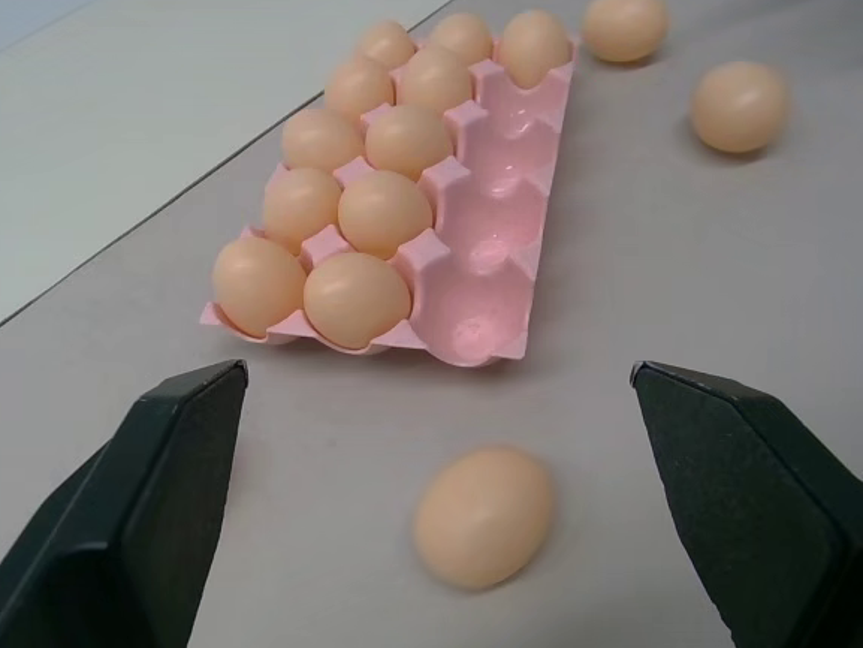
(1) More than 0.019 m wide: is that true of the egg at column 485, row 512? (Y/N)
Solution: Y.
